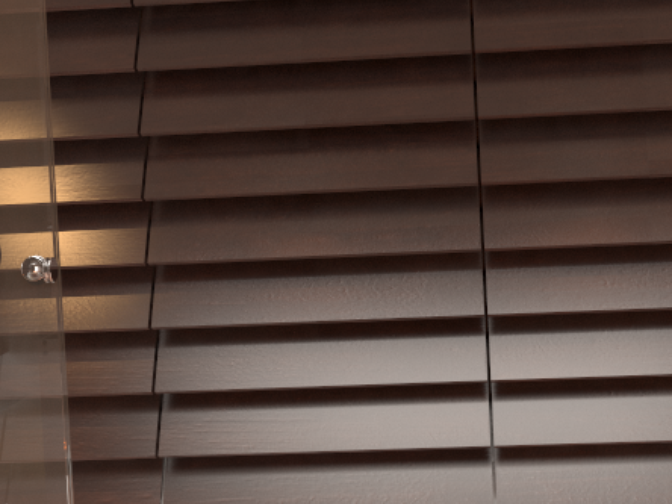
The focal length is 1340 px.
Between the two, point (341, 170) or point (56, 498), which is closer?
point (56, 498)

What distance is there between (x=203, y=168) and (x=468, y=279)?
2.76 ft

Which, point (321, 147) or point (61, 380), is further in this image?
point (321, 147)

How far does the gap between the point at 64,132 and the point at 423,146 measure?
1.05 m

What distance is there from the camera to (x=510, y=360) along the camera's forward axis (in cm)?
389

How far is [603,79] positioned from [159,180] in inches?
52.0

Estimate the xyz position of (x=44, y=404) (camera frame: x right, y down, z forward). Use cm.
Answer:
(-49, 26, 233)

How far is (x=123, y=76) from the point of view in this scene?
4.01 meters

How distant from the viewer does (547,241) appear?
382 centimetres

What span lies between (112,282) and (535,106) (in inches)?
53.3

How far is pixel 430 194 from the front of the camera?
3926 millimetres

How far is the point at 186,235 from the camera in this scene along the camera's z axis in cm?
398

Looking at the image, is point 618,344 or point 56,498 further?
point 618,344

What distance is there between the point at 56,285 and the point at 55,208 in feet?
0.45

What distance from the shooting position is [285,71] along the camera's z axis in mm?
3942

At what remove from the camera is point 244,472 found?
406 cm

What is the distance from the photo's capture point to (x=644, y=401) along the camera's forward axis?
3.88 meters

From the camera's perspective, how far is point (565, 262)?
12.7 feet

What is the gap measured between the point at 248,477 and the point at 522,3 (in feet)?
5.28

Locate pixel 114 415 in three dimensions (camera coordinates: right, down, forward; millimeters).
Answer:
(-659, 484, 4083)

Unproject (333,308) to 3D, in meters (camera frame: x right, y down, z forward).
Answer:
(-0.01, 0.16, 3.92)
